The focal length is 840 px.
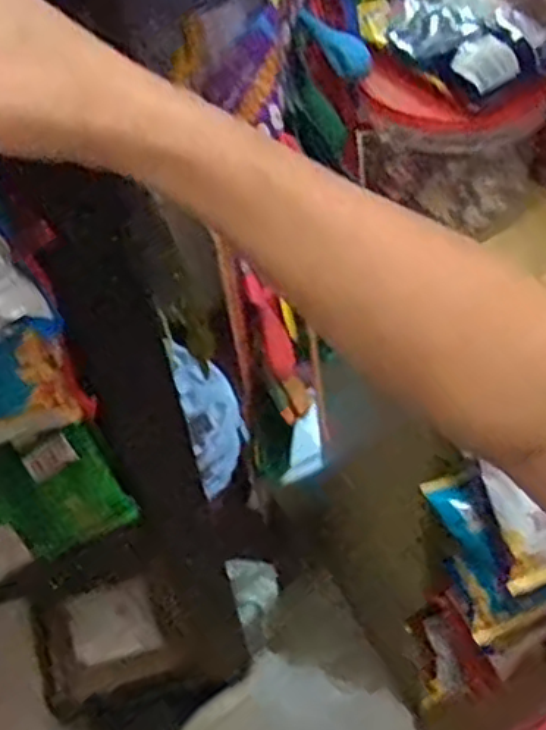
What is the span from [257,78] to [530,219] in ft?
1.197

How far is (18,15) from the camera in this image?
28.9 cm

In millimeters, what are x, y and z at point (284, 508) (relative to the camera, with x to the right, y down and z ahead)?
(19, 242, 1400)

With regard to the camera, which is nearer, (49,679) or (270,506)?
(49,679)

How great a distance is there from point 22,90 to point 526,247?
0.561m

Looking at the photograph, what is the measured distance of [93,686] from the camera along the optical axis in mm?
906

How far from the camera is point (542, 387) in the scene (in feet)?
1.045

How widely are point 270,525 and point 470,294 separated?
1.138 meters

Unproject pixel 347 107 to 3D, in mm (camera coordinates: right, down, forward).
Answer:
(53, -181, 599)

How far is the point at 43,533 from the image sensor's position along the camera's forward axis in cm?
55.7

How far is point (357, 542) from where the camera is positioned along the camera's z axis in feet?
4.546

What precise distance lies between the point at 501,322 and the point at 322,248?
7.3cm

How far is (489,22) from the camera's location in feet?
2.065

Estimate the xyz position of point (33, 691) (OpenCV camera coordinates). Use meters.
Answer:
(-0.246, 0.335, 0.859)

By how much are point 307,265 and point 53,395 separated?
163 mm

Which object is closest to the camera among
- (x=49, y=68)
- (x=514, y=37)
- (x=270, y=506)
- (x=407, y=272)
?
(x=49, y=68)

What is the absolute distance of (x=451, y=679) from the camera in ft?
3.088

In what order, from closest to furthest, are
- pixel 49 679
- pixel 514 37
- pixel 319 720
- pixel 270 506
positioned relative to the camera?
pixel 514 37 → pixel 319 720 → pixel 49 679 → pixel 270 506

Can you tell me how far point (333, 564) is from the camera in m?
1.403

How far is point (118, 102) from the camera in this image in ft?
0.973

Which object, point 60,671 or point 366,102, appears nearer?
point 366,102
